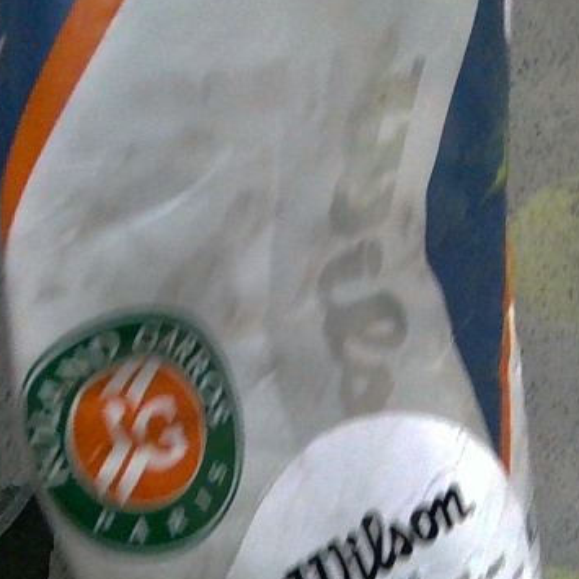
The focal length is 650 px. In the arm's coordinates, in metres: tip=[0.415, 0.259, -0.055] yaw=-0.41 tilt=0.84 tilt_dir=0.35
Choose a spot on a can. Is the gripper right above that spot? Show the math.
Can: pixel (279, 348)
Going straight down, the gripper lands at: (314, 483)
Gap right in the picture ≈ -0.019 m
Gap up in the picture ≈ 0.021 m
Picture right, in the arm's axes = (cos(yaw), sin(yaw)) = (cos(-0.41), sin(-0.41)) = (0.917, -0.399)
Picture up, in the arm's axes = (-sin(yaw), cos(yaw)) = (0.399, 0.917)
Move = gap right × picture right + gap up × picture up = -0.019 × (0.917, -0.399) + 0.021 × (0.399, 0.917) = (-0.009, 0.027) m
Goal = tip + move = (0.415, 0.259) + (-0.009, 0.027) = (0.406, 0.286) m
Distance to move = √((-0.009)² + 0.027²) = 0.028 m
Lined up (within 0.02 m)? 0.028 ≥ 0.02, so no
